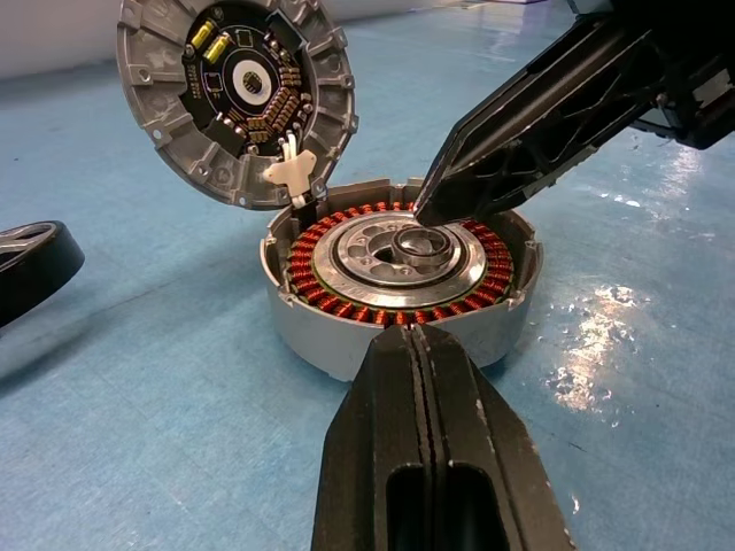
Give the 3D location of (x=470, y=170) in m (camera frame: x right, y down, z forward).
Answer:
(0.030, -0.032, 0.131)

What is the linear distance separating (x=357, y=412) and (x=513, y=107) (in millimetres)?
97

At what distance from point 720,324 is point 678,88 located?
4.40 inches

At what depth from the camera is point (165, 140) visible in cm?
14.2

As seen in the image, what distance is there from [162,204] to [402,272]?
0.552 feet

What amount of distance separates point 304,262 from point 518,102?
0.279 ft

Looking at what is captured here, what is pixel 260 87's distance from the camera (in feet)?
0.556

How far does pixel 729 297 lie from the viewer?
19.2 centimetres

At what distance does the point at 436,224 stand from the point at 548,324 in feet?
0.220

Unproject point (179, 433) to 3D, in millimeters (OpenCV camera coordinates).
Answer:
(-57, 47, 138)

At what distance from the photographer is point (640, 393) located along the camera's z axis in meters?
0.151

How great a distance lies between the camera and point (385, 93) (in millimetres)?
425

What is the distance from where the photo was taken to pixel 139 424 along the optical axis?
140mm

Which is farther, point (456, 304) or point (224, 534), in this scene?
point (456, 304)

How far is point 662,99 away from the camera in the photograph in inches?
4.62

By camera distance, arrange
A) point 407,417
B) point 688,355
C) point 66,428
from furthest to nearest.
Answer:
point 688,355 > point 66,428 > point 407,417

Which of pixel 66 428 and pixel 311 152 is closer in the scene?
pixel 66 428

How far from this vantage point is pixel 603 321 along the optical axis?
0.584 feet

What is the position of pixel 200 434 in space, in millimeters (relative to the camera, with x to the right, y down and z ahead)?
(-51, 47, 137)

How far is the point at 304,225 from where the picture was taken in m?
0.182

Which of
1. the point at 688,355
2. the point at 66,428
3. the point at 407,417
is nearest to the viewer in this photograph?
the point at 407,417

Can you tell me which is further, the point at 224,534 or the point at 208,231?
the point at 208,231

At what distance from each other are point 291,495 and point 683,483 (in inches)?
4.36
